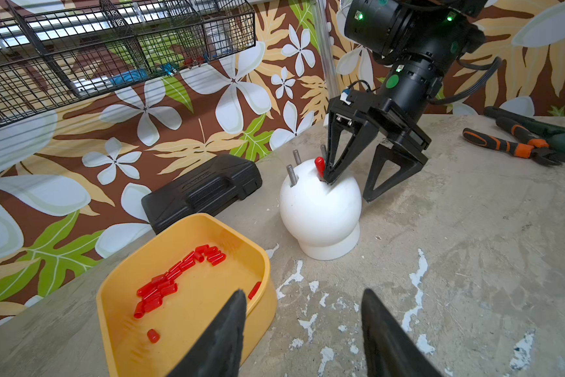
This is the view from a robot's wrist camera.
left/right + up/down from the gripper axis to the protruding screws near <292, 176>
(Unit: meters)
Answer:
left 0.016 meters; down 0.037 meters
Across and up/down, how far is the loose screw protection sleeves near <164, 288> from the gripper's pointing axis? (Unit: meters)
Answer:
left 0.216 meters; down 0.204 meters
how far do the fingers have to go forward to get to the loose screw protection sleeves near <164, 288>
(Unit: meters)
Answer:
0.166 meters
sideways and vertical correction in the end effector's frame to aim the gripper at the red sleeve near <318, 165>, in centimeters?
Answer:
right 1.7 centimeters; down 2.1 centimeters
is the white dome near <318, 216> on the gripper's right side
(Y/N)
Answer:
Y
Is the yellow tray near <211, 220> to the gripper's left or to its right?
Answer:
left
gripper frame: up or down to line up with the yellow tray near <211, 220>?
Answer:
down
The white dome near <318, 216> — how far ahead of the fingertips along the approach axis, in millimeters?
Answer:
156 millimeters
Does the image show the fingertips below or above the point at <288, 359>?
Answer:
above
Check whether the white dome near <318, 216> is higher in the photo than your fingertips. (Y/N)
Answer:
Y
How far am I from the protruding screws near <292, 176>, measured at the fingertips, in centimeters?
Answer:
19.5 centimeters
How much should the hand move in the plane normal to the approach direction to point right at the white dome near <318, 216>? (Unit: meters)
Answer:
right 0.017 meters; down 0.071 meters
